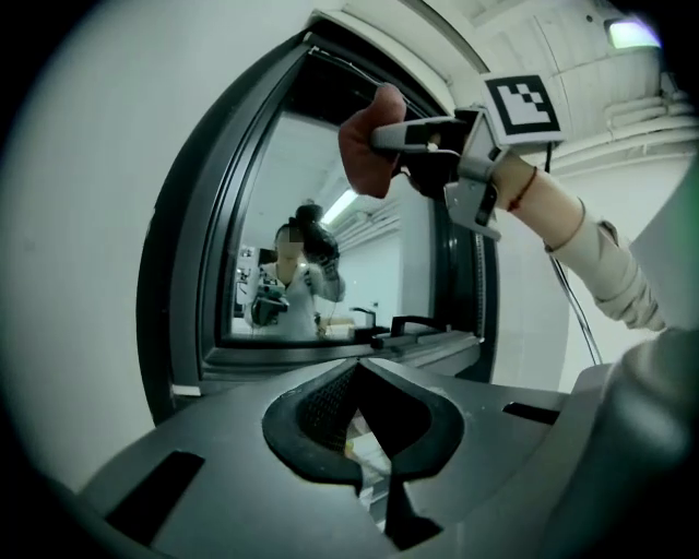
| point x=403, y=234 depth beyond point x=477, y=242 (cm) | 39.6 |
| direct distance the cloth at x=369, y=142–point x=477, y=242 (cm) | 50.9 |
| range to the cloth at x=369, y=142 (cm) | 15.0 |
| point x=335, y=177 distance from lens (cm) | 201.3 |
